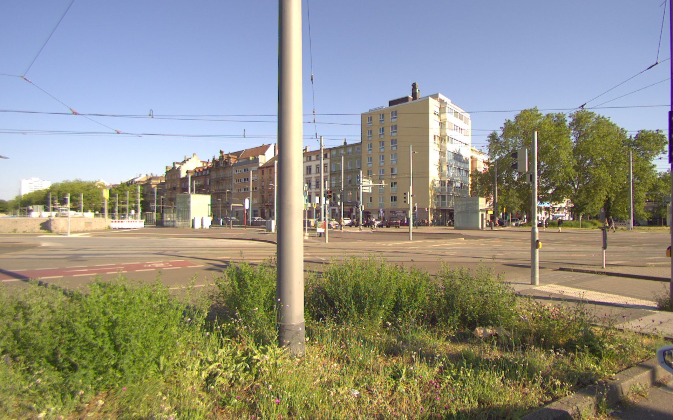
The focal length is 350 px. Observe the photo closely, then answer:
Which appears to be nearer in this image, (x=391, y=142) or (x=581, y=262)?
(x=581, y=262)

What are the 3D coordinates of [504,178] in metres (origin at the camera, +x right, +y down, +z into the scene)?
(29.56, -5.81, 61.59)

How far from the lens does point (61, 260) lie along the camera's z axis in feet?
37.5

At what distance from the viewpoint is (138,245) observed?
1709cm

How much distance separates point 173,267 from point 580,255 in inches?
570

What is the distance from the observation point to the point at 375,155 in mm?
70428

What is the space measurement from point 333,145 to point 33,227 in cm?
5555

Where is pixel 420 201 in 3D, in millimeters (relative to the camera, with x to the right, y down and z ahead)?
(15070, -2064, 63863)

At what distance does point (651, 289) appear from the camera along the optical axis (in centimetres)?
721

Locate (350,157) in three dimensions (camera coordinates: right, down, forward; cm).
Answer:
(250, -1153, 7497)

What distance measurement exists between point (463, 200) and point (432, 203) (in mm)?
17386

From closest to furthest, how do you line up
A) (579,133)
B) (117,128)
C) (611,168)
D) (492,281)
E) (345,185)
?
(492,281)
(117,128)
(611,168)
(579,133)
(345,185)

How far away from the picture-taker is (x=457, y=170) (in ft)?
232

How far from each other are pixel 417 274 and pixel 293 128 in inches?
263

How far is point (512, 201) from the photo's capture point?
55.1 metres

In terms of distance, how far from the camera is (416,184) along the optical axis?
64323 millimetres

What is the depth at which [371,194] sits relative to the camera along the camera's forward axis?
71.2 m

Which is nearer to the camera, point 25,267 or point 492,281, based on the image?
point 492,281

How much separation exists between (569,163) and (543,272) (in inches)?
2267

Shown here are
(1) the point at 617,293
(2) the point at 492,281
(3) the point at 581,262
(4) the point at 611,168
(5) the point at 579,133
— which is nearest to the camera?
(1) the point at 617,293

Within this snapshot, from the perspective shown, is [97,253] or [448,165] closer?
[97,253]

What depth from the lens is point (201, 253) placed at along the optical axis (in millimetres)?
13591

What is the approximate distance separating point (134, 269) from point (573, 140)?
6586cm
